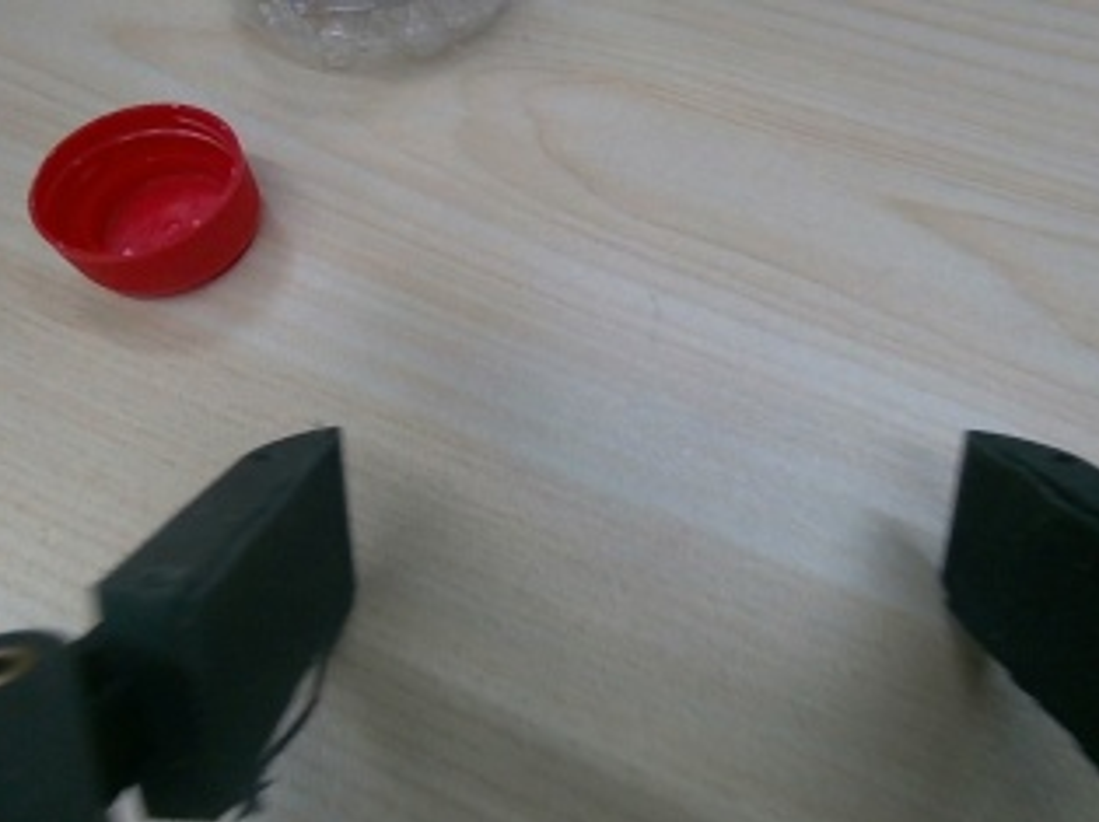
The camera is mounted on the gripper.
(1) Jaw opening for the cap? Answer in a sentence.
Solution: The breadth of the cap is about 3.3 cm.
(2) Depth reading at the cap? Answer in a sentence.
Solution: The camera depth at the cap is 12.9 cm.
